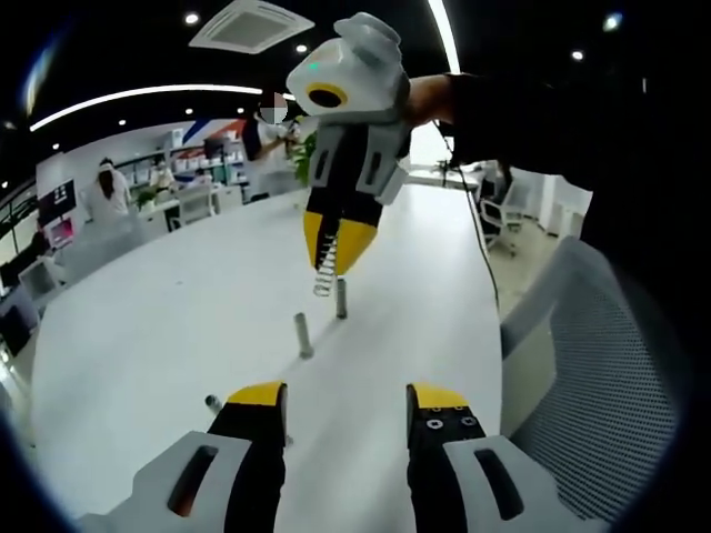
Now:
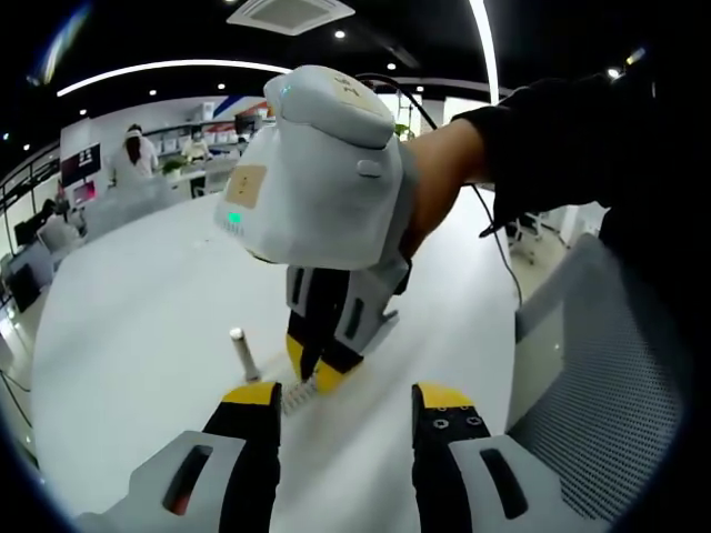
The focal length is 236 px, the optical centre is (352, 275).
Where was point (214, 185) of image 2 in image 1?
[190, 215]
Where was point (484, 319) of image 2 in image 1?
[468, 337]
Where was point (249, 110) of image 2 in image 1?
[217, 133]
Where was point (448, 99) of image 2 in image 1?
hidden
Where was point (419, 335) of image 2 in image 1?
[400, 366]
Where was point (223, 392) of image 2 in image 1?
hidden
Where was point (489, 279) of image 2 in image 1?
[469, 290]
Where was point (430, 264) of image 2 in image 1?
[407, 283]
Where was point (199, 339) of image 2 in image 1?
[183, 391]
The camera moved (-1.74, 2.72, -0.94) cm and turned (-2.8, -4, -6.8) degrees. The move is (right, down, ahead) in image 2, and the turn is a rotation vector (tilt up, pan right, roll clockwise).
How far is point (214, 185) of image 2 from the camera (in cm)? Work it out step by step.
In image 1: (190, 215)
Lens distortion: too large to triangulate
Estimated depth: about 232.8 cm
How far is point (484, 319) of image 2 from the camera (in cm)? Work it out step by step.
In image 1: (468, 337)
Lens distortion: too large to triangulate
Estimated depth: about 27.8 cm
